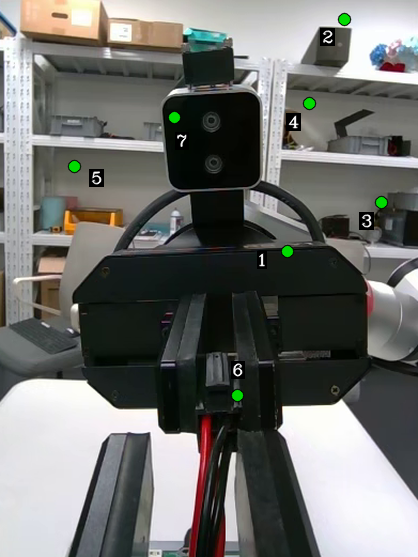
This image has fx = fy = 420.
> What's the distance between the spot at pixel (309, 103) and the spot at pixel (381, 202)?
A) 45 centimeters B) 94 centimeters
B
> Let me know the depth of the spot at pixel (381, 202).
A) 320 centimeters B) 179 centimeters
A
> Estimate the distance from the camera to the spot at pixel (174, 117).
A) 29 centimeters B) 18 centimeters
B
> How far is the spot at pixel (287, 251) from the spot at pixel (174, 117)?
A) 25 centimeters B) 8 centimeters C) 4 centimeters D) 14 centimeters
B
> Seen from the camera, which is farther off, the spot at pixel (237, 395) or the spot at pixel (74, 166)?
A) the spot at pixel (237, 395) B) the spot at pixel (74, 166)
B
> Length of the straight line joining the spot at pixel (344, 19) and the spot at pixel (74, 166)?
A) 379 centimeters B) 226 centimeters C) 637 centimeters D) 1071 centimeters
B
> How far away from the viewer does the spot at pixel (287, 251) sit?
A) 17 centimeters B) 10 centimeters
A
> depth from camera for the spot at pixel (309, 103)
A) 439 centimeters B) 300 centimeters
B
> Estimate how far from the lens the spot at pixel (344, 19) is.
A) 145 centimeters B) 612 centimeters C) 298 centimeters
C
